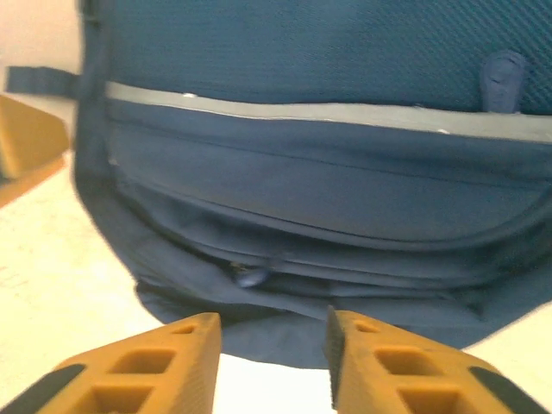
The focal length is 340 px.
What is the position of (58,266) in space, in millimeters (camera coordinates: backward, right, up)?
(-296, -189, -54)

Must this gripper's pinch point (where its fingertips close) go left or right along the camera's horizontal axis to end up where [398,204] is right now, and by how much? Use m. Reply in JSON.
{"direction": "right", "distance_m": 0.053}

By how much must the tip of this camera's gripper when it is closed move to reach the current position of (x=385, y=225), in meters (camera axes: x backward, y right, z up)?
(-0.053, 0.048, 0.025)

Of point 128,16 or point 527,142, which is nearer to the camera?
point 527,142

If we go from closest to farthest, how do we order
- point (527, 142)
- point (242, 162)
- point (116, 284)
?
point (527, 142), point (242, 162), point (116, 284)

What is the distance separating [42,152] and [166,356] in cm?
12.2

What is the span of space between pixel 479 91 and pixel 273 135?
3.29 inches

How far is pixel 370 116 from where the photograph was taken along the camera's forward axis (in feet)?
0.454

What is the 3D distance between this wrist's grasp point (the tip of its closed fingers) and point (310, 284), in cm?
8.5

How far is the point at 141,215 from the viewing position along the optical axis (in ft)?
0.699

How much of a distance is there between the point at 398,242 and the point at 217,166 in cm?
9.4

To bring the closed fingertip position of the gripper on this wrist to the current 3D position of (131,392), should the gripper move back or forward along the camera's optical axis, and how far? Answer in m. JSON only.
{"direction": "back", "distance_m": 0.034}

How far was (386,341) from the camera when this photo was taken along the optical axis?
73 millimetres

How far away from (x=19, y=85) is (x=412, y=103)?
35.2cm

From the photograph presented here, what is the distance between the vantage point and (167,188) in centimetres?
18.9

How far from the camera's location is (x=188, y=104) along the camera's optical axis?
174mm

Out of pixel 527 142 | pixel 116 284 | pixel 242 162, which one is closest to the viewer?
pixel 527 142

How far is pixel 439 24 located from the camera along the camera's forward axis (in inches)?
4.86

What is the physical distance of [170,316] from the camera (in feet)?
0.694

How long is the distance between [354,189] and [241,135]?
0.197ft

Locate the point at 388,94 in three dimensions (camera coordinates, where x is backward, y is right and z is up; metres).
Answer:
(-0.135, 0.046, 0.044)

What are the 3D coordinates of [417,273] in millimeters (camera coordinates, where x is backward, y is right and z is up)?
(-147, 62, -30)

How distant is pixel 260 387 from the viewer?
226 mm

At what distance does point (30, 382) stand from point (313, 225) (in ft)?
1.031

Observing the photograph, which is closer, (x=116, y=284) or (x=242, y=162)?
(x=242, y=162)

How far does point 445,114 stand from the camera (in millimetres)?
128

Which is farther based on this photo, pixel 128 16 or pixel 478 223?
pixel 128 16
